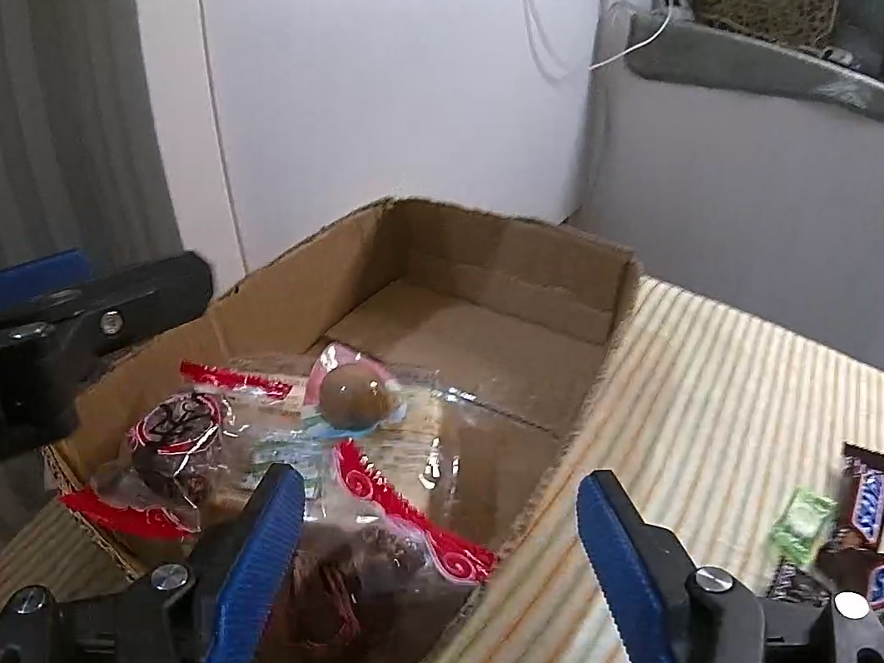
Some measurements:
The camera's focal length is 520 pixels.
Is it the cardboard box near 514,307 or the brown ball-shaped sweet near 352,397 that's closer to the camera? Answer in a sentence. The brown ball-shaped sweet is the nearer one.
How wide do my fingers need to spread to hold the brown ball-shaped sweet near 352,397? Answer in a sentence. It's about 25 millimetres across.
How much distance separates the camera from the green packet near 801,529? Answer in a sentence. It's 182 millimetres away.
